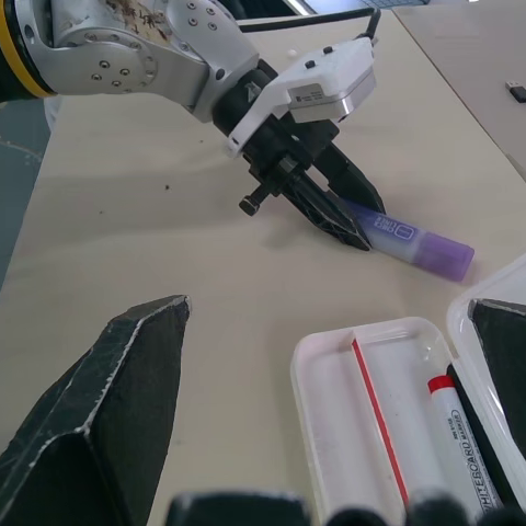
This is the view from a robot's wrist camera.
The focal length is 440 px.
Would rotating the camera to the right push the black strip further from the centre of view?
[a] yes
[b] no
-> a
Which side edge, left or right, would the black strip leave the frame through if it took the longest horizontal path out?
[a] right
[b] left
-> a
